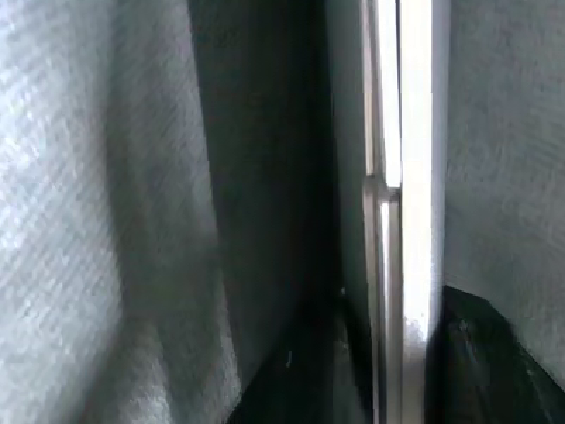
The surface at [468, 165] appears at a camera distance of 9 cm.
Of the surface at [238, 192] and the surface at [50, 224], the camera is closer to the surface at [50, 224].
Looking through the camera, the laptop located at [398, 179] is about 7 cm away.
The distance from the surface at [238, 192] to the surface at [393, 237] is 3 cm.
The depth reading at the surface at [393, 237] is 7 cm.
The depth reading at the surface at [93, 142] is 7 cm.
